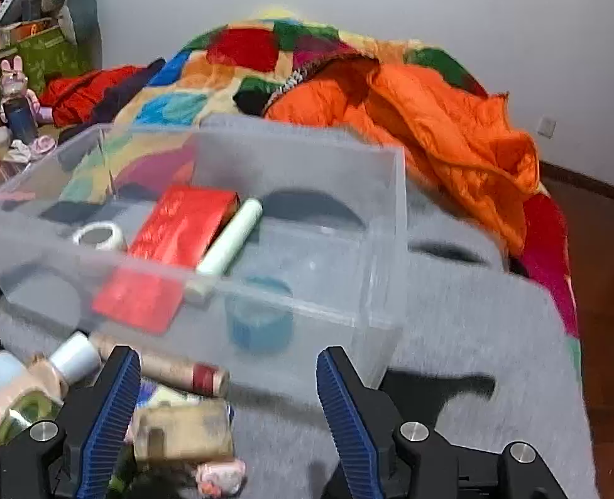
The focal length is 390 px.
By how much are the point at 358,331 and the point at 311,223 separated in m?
0.173

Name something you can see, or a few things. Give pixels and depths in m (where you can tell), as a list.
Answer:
- teal tape ring [259, 322]
- red packet [185, 226]: 0.263 m
- brown box [183, 430]: 0.138 m
- grey blanket [452, 378]: 0.200 m
- pale green tube [229, 245]: 0.261 m
- white tape roll [99, 235]: 0.249 m

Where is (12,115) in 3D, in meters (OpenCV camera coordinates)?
(-0.854, -0.422, 0.865)

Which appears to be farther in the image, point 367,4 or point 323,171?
point 367,4

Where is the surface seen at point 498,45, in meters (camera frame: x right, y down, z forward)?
(0.886, -0.870, 1.386)

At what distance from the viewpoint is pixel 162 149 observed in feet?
0.965

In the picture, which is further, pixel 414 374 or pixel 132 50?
pixel 132 50

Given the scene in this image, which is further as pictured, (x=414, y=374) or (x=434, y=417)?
(x=414, y=374)

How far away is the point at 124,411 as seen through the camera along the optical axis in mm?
90

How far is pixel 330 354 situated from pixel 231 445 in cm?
6.5

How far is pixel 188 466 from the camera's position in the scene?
13.5cm

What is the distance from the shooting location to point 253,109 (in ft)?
2.069

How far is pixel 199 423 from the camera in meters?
0.141

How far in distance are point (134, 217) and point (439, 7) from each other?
5.238 ft

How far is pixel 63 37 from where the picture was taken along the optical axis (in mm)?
1337

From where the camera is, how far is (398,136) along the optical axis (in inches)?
17.37

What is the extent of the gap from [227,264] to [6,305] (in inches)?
6.43

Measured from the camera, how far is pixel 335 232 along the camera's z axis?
30.4 cm
